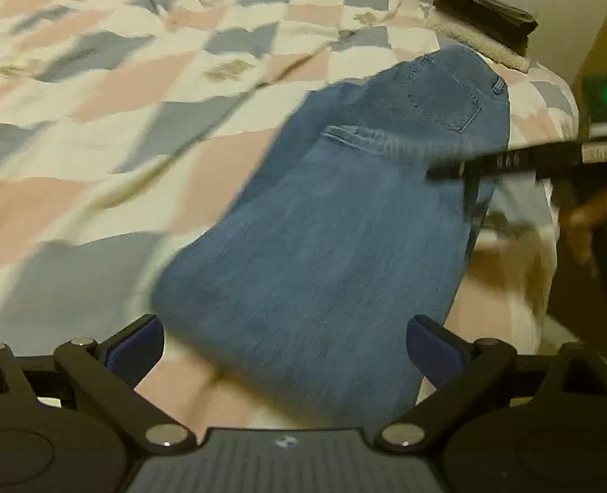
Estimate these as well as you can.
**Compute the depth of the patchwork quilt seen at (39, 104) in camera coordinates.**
~43.9 centimetres

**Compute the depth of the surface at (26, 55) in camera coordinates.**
~50.3 centimetres

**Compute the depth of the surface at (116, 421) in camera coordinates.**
~6.3 centimetres

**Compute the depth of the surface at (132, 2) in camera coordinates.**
~65.5 centimetres

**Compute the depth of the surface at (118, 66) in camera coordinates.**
~51.8 centimetres

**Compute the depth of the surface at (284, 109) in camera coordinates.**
~49.4 centimetres

